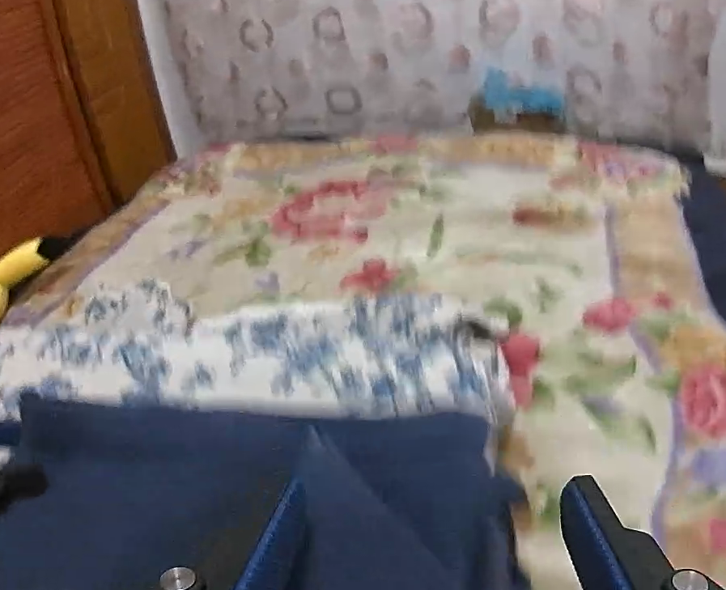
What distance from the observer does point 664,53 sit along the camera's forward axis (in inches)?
55.62

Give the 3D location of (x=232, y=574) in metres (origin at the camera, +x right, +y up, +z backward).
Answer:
(-0.025, -0.048, -0.076)

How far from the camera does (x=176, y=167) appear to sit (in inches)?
54.01

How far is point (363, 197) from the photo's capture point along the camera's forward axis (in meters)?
1.075

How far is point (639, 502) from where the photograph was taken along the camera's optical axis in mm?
419

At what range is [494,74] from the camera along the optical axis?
68.07 inches

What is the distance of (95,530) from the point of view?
0.565 ft

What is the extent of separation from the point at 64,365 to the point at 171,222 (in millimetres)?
859

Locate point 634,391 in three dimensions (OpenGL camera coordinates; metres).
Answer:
(0.330, -0.113, -0.536)

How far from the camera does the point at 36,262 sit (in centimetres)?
83.2

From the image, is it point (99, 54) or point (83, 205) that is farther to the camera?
point (99, 54)

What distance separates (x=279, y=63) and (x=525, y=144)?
1249 millimetres

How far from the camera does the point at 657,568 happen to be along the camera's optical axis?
0.067 meters

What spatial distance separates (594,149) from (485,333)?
787 mm

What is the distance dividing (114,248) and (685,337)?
3.617 feet

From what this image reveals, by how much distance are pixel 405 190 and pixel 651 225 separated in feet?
1.695

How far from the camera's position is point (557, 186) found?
0.997 metres

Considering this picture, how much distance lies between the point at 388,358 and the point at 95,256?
3.080ft

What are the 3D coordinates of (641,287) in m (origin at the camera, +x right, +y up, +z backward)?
(0.431, 0.020, -0.693)

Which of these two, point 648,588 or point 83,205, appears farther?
point 83,205

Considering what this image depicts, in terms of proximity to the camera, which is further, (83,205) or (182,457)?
(83,205)

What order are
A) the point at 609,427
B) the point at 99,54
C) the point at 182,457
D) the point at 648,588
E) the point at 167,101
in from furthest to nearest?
the point at 167,101
the point at 99,54
the point at 609,427
the point at 182,457
the point at 648,588

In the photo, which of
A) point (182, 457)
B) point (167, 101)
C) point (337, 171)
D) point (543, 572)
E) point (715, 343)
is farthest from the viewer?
point (167, 101)
